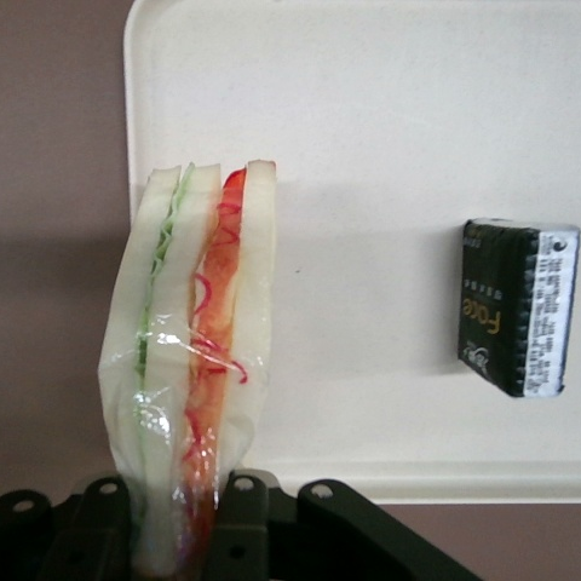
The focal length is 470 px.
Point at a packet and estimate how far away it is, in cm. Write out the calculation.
Position in the image: (518, 308)
Edge pixels: (508, 394), (522, 224)
Apparent span = sqrt((522 - 508)^2 + (394 - 224)^2) = 171 px
True span: about 7.3 cm
Depth = focal length * true span / apparent span = 470 * 7.3 / 171 = 20.1 cm
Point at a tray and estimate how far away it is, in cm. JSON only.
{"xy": [373, 145], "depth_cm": 23.0}
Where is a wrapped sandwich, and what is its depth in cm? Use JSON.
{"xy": [196, 351], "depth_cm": 12.7}
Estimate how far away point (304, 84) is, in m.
0.224
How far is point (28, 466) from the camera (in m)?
0.270
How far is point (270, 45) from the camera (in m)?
0.220
